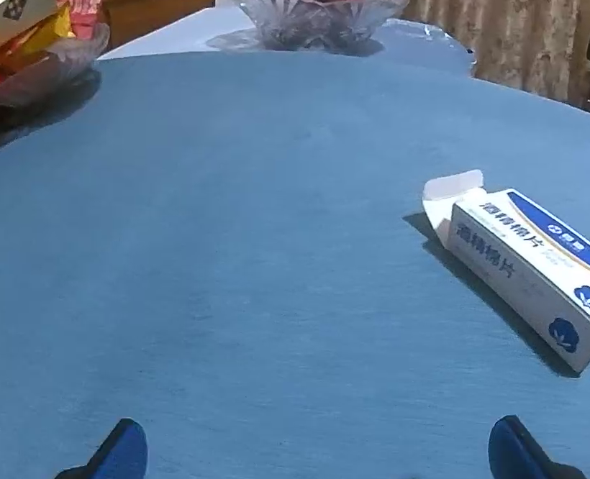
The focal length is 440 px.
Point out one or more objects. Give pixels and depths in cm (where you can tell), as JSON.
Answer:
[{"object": "carton", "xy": [541, 275], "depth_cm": 17.4}, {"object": "glass fruit bowl", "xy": [318, 8]}]

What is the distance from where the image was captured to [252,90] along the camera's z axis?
1.353ft

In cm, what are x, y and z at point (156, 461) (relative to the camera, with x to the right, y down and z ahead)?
(-5.0, 7.6, 13.4)

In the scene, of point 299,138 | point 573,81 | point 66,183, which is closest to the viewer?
point 66,183

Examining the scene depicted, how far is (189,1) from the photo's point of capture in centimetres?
118.4

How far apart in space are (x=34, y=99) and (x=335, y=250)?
0.349 metres

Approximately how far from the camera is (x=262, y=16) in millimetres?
549

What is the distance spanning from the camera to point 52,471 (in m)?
0.126

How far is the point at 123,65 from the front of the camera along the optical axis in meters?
0.500

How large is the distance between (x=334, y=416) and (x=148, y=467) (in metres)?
0.071

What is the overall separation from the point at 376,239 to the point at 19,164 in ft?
0.962

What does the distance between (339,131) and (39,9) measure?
0.338 m

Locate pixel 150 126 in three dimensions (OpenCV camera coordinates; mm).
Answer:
(-122, -98, 355)

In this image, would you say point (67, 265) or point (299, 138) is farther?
point (299, 138)

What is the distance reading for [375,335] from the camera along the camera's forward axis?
0.603 feet

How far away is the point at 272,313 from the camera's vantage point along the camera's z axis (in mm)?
193

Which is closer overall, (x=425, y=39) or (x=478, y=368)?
(x=478, y=368)

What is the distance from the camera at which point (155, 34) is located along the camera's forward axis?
714 mm
